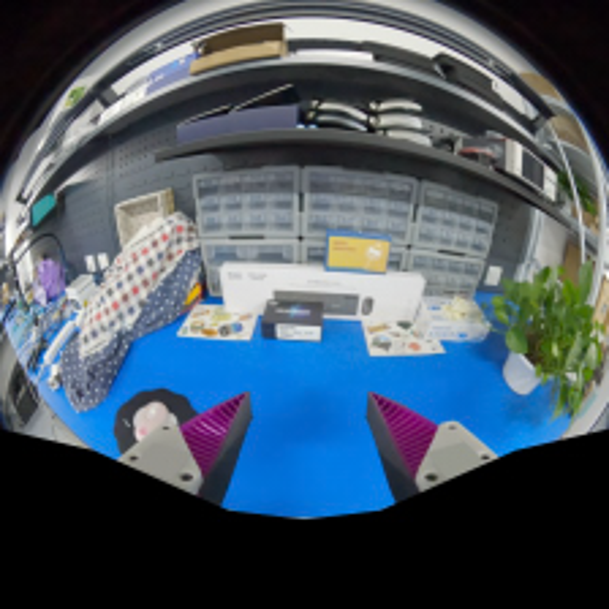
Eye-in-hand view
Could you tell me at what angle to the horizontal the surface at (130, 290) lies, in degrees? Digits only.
69
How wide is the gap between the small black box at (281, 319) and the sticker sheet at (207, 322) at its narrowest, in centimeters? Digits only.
4
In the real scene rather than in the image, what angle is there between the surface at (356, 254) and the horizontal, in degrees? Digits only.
88
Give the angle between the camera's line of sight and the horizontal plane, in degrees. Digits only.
33
